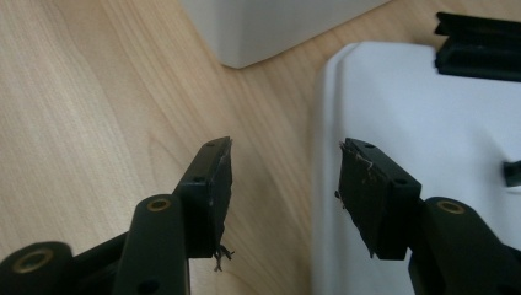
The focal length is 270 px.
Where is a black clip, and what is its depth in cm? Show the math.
Pixel: (479, 47)
Edges: (475, 76), (481, 17)
Apparent size = sqrt((481 - 475)**2 + (76 - 17)**2) = 59 px
Actual size ~ 3.1 cm
Distance = focal length * actual size / apparent size = 270 * 3.1 / 59 = 14.2 cm
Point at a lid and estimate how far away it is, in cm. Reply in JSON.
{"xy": [430, 123], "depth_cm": 13.1}
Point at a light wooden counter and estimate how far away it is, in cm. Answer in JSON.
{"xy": [92, 92], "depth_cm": 14.3}
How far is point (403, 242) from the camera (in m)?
0.07
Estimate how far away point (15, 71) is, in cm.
14.0
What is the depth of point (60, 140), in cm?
13.5
